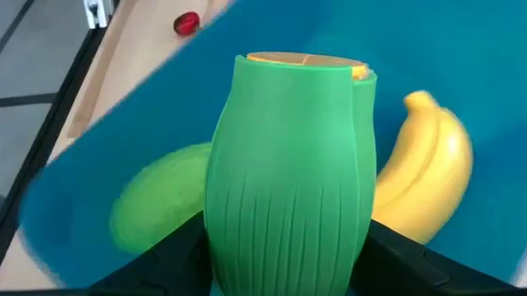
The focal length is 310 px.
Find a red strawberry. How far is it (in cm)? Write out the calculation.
Location: (186, 25)
Edge pixels: (173, 23), (199, 23)
Size in pixels = 199 - 173 = 26 px
Actual size ~ 2.1 cm
Distance from the camera = focal length * actual size / size in pixels = 310 * 2.1 / 26 = 25.0 cm
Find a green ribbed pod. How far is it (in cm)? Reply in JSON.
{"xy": [292, 170], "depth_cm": 6.9}
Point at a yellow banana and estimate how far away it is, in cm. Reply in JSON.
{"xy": [423, 177], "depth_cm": 12.6}
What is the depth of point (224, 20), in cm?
14.3
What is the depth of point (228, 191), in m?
0.074
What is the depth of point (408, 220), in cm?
12.0
